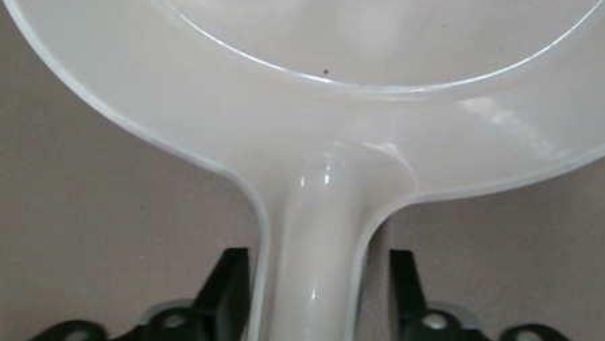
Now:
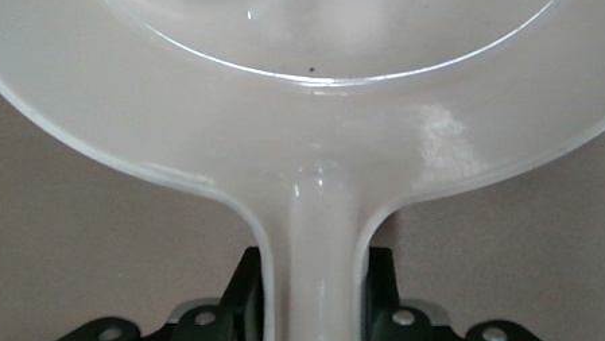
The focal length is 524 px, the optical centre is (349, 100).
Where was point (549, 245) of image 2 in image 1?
[585, 269]
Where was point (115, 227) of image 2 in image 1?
[146, 205]
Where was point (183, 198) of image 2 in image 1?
[222, 183]
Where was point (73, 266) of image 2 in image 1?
[96, 242]
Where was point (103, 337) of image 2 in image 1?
on the gripper
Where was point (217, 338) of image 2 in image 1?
on the gripper
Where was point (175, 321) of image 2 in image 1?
on the gripper
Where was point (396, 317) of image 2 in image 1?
on the gripper
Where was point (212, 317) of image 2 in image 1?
on the gripper
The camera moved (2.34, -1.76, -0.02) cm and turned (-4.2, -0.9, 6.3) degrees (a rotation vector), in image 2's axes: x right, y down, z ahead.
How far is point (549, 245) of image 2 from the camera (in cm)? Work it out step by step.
Match in image 1: (585, 269)
Lens distortion: small
With the camera's turn undone = (585, 269) rotated by (4.2, 0.9, -6.3) degrees = (605, 202)
Parallax in x = 605 - 549 = 56 px
Pixels from centre = 605 - 349 = 256 px
Depth = (focal length × move right - pixels from centre × move ahead) / parallax = (524 × 2.34 - 256 × (-0.02)) / 56 = (1226.16 - (-5.12)) / 56 = 1231.28 / 56 = 22.0 cm
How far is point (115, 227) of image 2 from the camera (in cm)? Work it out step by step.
Match in image 1: (146, 205)
Lens distortion: small
With the camera's turn undone = (146, 205) rotated by (4.2, 0.9, -6.3) degrees = (168, 186)
Parallax in x = 168 - 115 = 53 px
Pixels from centre = 168 - 349 = -181 px
Depth = (focal length × move right - pixels from centre × move ahead) / parallax = (524 × 2.34 - (-181) × (-0.02)) / 53 = (1226.16 - 3.62) / 53 = 1222.54 / 53 = 23.1 cm
